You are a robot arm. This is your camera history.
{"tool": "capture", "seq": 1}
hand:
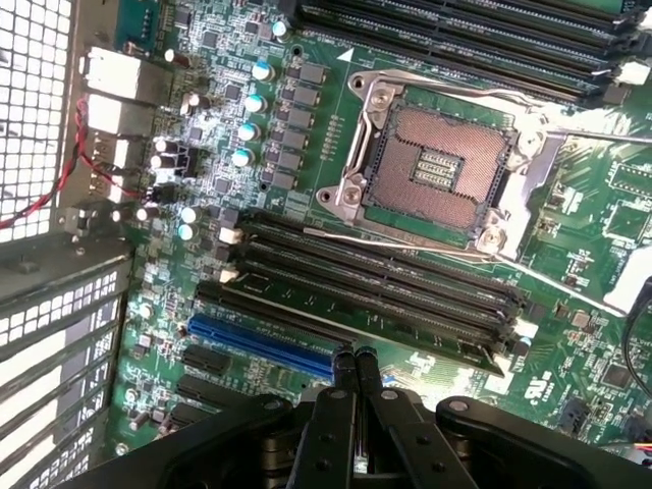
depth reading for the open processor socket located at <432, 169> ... 7.5 inches.
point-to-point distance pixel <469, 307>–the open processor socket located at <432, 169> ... 2.8 inches.
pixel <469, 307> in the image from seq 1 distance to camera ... 7.8 inches.
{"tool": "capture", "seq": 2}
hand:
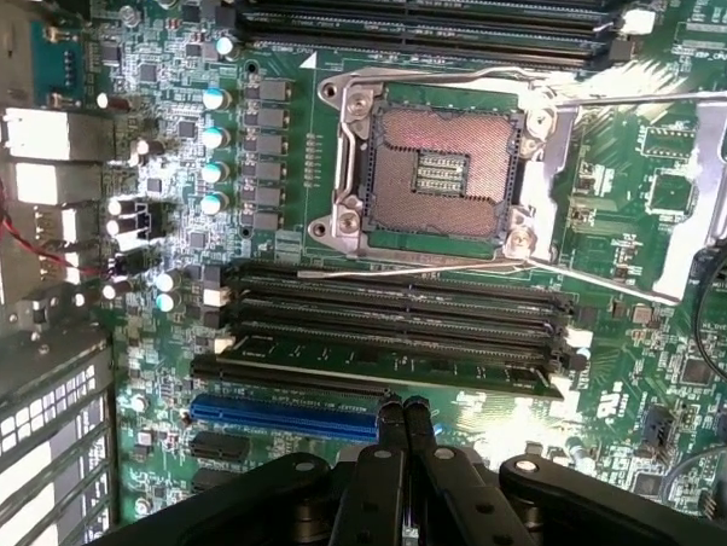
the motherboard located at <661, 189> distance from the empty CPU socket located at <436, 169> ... 3.5 inches.
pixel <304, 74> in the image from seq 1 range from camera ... 7.2 inches.
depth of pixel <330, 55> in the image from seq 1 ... 7.3 inches.
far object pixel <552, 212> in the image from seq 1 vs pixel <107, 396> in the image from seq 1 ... Pixel <107, 396> in the image from seq 1.
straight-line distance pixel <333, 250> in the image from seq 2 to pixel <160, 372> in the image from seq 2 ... 4.1 inches.
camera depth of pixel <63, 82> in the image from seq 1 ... 6.6 inches.
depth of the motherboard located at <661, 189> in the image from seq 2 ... 7.3 inches.
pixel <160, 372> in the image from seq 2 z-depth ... 8.8 inches.
